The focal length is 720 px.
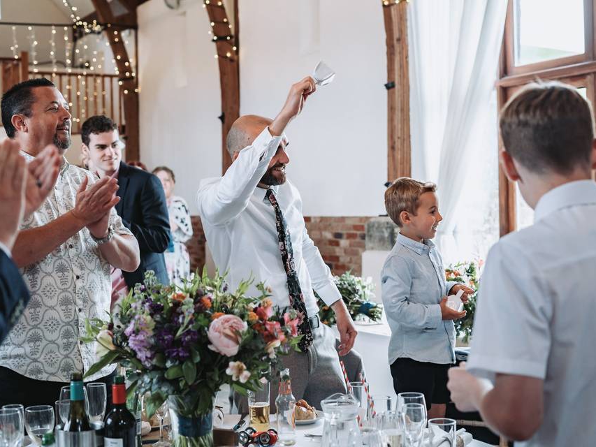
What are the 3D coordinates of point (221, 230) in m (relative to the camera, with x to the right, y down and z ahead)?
(-0.31, 0.03, 2.92)

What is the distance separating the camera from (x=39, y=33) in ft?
44.5

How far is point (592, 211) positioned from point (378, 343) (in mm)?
3021

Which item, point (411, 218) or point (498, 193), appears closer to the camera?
point (411, 218)

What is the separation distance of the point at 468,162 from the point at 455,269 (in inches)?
51.5

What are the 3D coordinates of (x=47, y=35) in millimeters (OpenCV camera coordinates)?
(-4774, -3580, 13677)

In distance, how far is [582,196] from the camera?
4.47ft

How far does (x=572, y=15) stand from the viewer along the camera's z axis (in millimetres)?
4981

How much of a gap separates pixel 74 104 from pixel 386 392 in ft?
31.5

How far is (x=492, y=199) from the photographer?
18.3 feet

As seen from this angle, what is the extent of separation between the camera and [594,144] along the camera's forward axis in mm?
1405

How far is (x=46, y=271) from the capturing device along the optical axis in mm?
2476

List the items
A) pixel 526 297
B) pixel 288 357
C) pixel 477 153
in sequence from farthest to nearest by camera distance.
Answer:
pixel 477 153 > pixel 288 357 > pixel 526 297

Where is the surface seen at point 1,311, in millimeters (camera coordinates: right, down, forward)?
(-450, 134, 1089)

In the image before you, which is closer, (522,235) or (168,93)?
(522,235)

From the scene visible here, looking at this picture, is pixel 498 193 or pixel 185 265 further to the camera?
pixel 185 265

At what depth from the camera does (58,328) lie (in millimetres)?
2470

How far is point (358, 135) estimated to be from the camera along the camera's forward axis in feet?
21.7

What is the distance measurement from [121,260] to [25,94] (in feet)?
2.31

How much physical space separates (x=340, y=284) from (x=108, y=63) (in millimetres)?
9124

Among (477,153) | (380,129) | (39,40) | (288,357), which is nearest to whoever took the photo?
(288,357)

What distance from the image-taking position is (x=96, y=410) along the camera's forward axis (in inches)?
80.1

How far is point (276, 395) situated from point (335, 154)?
426 centimetres
